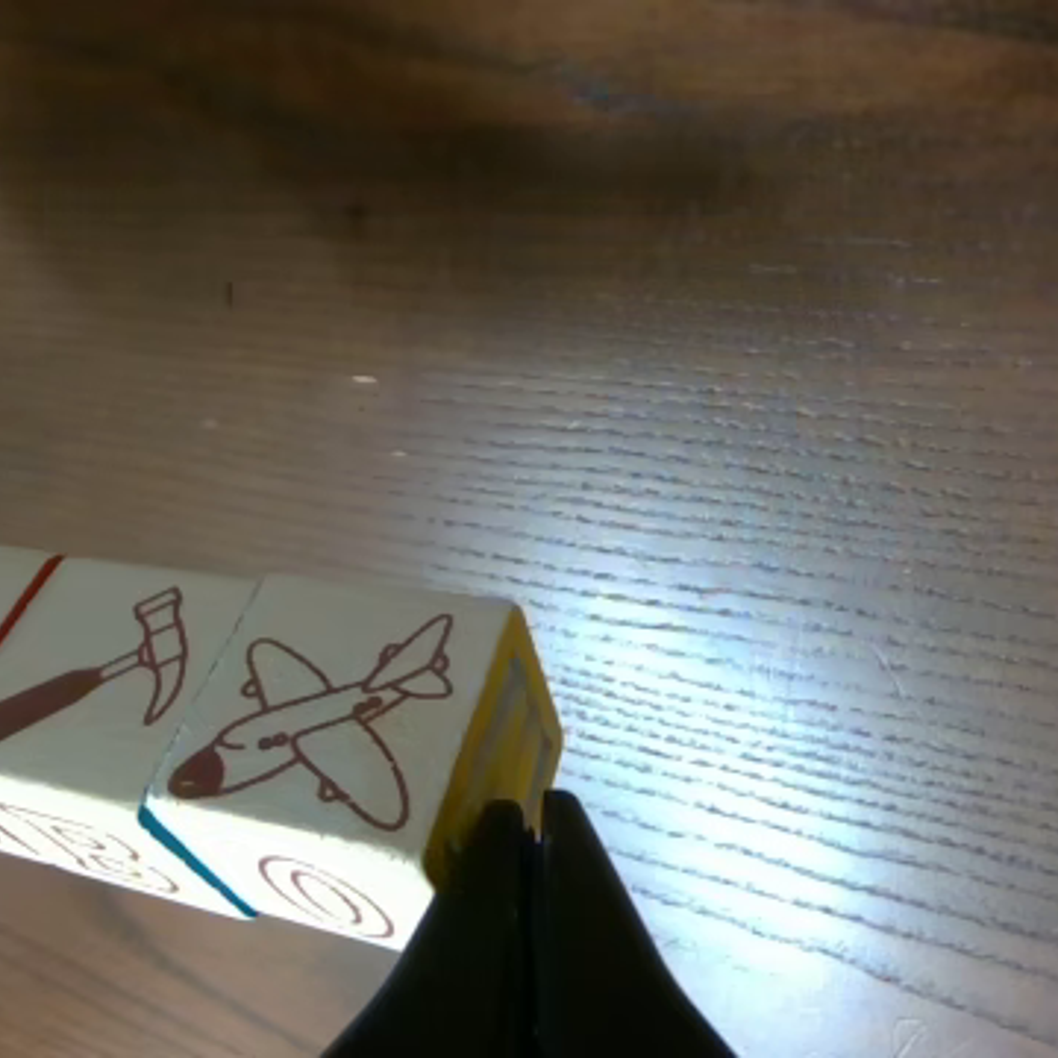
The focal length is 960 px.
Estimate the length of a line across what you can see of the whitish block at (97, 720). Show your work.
True size ≈ 3.6 cm
Endpoints: (79, 871), (117, 565)
Size in pixels = √((117 − 79)² + (871 − 565)²) = 308 px
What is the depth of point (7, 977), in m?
0.324
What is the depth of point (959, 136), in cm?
15.5
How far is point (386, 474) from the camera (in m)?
0.212
